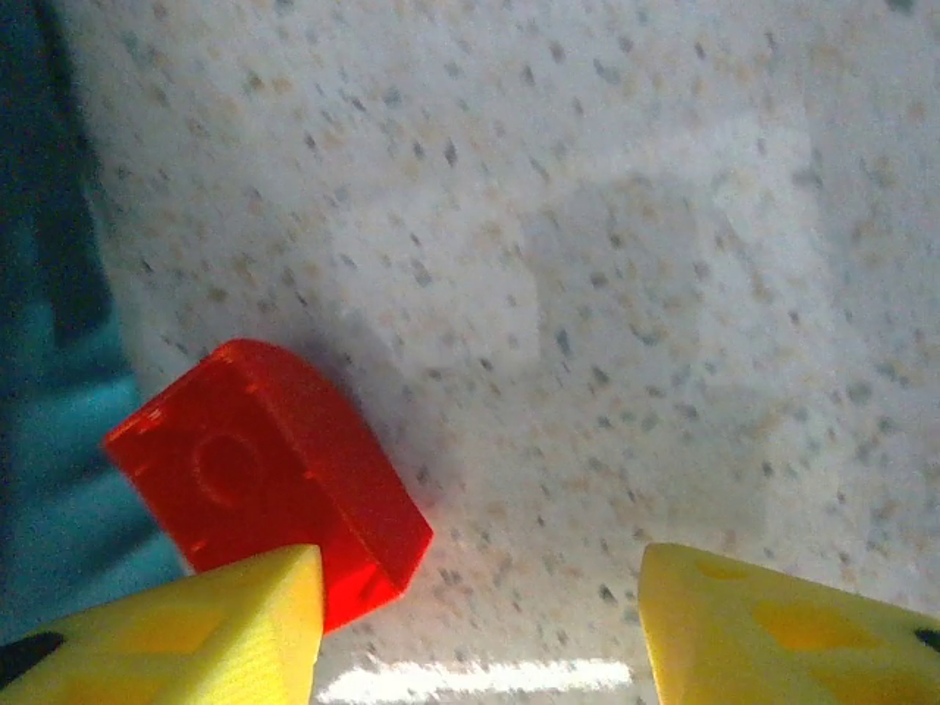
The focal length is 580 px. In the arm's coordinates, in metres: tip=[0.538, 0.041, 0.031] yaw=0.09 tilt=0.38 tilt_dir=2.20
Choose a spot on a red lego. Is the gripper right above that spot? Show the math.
Red lego: at (265, 470)
Spot straight below the gripper: (497, 528)
Offset right in the image ≈ -0.034 m
Offset up in the image ≈ 0.017 m
Image right, in the arm's axes = (cos(yaw), sin(yaw)) = (cos(0.09), sin(0.09)) = (0.996, 0.090)
Image up, in the arm's axes = (-sin(yaw), cos(yaw)) = (-0.090, 0.996)
Move = offset right * image right + offset up * image up = -0.034 * (0.996, 0.090) + 0.017 * (-0.090, 0.996) = (-0.035, 0.014) m
Target = tip + move = (0.538, 0.041) + (-0.035, 0.014) = (0.503, 0.055) m
Length of the move = sqrt((-0.035)^2 + 0.014^2) = 0.038 m
Lined up (within 0.02 m)? 0.038 >= 0.02, so no
